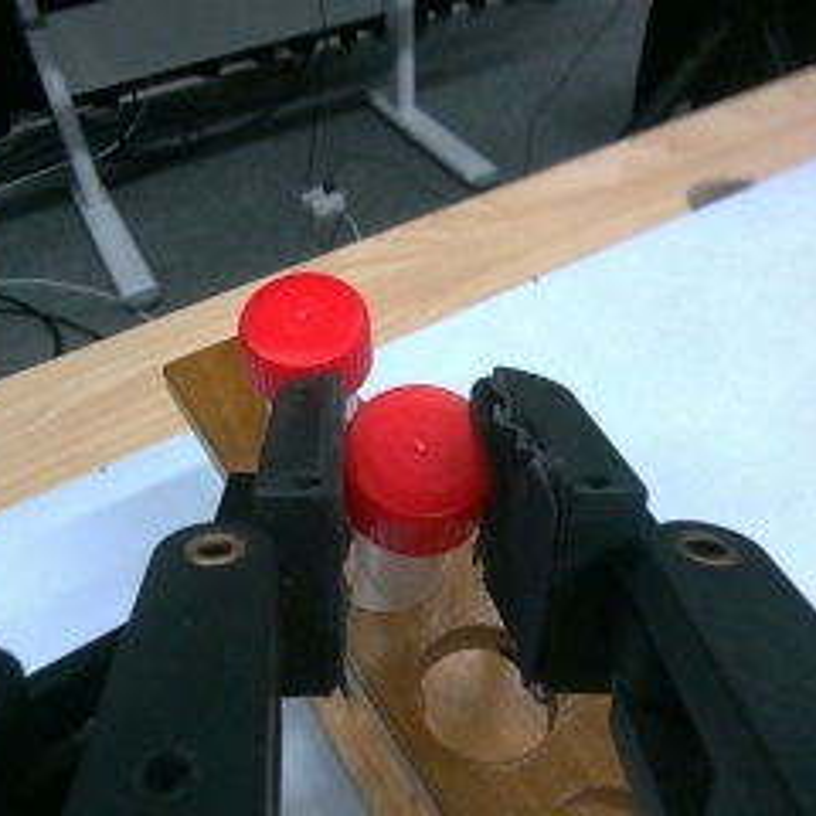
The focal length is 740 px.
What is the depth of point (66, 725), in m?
0.07
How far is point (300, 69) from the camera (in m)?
2.03
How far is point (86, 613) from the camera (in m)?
0.23
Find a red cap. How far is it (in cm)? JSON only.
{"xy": [419, 484], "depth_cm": 9.0}
